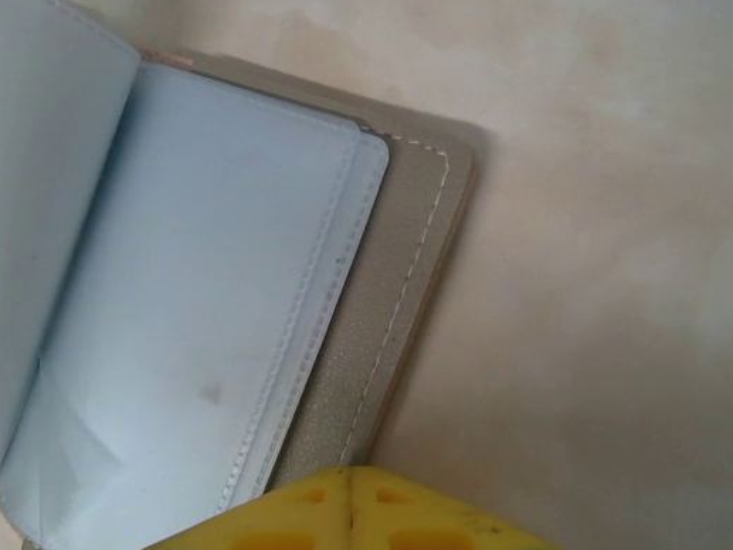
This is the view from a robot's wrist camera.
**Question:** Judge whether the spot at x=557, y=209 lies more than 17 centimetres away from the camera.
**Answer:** no

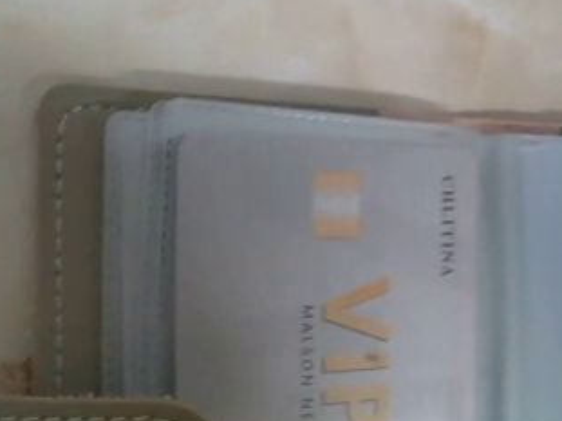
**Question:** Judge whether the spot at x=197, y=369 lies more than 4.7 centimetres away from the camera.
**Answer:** yes

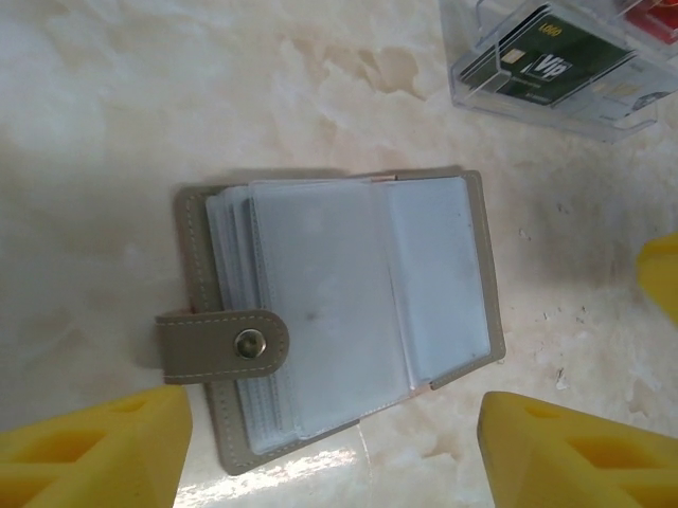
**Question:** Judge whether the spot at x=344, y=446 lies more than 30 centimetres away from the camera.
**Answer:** no

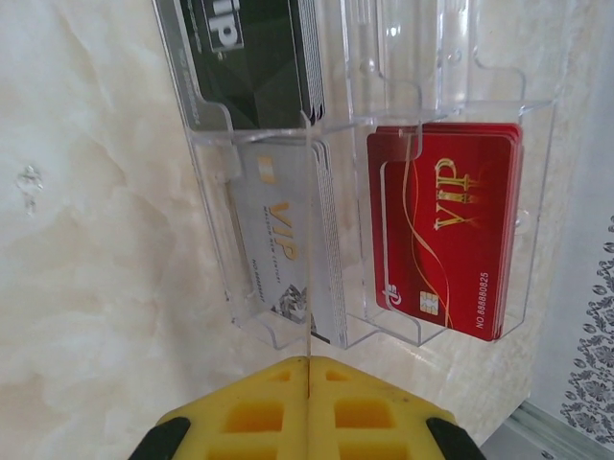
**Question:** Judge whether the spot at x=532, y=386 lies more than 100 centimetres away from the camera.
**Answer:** no

